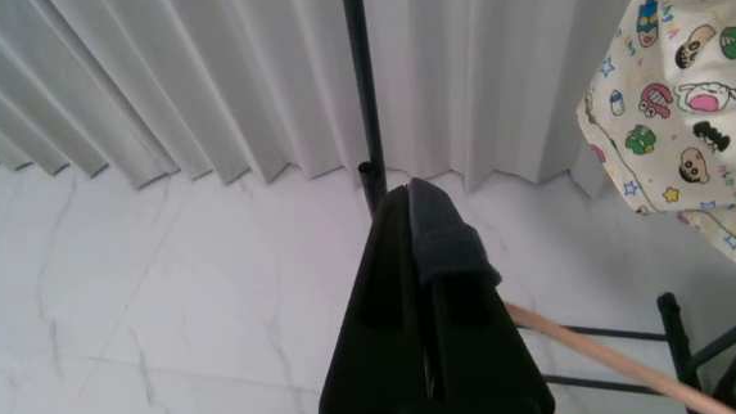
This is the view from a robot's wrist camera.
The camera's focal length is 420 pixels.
(1) What's the z-distance of the spot at x=559, y=212 from the camera?
Solution: Around 1.38 metres
(2) From this vantage point, how far off is the spot at x=552, y=239?
Solution: Around 1.33 metres
(3) So how far away from us is the spot at x=27, y=44 in this picture?
Solution: Around 1.28 metres
(4) So how far is the spot at x=552, y=239 from the spot at x=559, y=212?
Solution: Around 0.11 metres
(5) Which is closest to the camera between the spot at x=204, y=81 and the spot at x=343, y=198?
Solution: The spot at x=204, y=81
(6) At what distance from the camera does the spot at x=642, y=225 appear?
Solution: Around 1.31 metres
